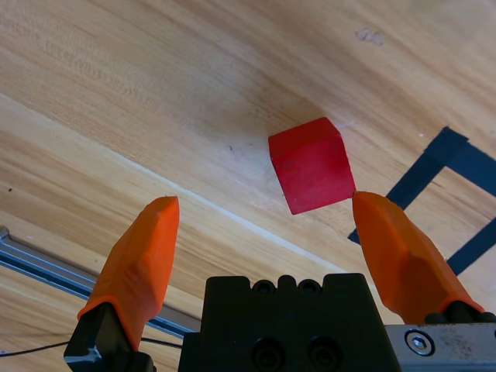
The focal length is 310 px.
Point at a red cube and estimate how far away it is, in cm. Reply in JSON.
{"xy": [308, 158], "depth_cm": 16.6}
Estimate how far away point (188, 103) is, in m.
0.196
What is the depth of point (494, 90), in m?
0.187
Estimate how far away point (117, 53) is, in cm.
18.4
